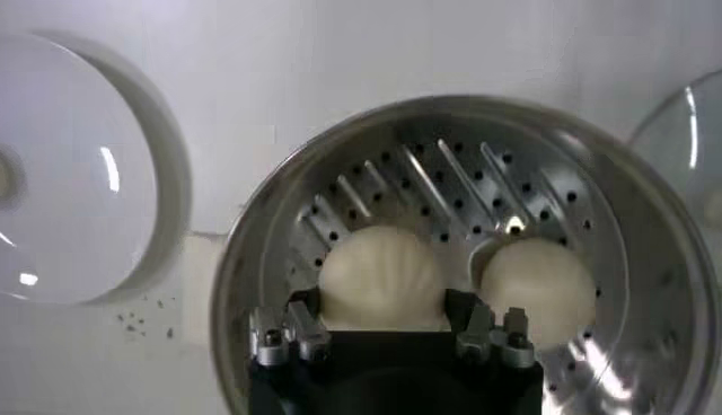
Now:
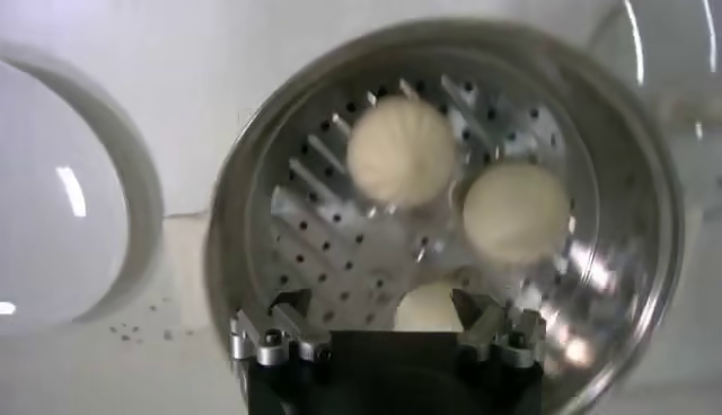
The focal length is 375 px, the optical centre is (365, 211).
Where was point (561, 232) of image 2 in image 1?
[581, 321]
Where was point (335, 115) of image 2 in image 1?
[367, 162]
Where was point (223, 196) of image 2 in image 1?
[244, 226]
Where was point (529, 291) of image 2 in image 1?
hidden
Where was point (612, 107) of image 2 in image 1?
[654, 209]
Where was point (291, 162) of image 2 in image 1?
[317, 199]
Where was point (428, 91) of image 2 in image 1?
[465, 153]
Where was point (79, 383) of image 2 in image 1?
[77, 363]
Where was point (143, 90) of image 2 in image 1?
[194, 98]
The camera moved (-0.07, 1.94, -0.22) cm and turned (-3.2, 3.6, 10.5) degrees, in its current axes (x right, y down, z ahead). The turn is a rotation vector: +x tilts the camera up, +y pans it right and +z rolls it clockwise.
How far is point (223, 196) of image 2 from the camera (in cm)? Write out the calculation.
In image 1: (244, 226)
Lens distortion: small
With the camera's turn undone = (244, 226) rotated by (3.2, -3.6, -10.5) degrees = (221, 230)
Shift in y = 230 - 196 = 34 px
Pixels from centre = 230 - 211 = 19 px
Depth = (focal length · move down - pixels from centre · move ahead) / shift = (375 · 1.94 - 19 · (-0.22)) / 34 = (727.5 - (-4.18)) / 34 = 731.68 / 34 = 21.5 cm
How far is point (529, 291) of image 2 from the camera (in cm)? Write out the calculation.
In image 1: hidden, so can't triangulate
Depth by eye ≈ 30.4 cm
